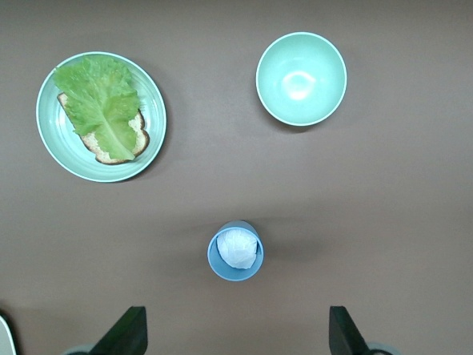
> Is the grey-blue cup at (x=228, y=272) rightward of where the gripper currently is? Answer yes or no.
No
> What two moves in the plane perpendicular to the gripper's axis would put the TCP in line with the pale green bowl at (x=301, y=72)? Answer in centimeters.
Right 7.8 centimeters, up 23.0 centimeters
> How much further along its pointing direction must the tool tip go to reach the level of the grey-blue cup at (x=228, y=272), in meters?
Approx. 0.294 meters
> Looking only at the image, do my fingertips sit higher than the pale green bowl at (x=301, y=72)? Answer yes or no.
No
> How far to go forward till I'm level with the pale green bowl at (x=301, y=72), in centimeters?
Approx. 35.6 centimeters
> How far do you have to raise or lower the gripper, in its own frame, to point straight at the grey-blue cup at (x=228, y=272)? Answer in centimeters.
Down 7.9 centimeters
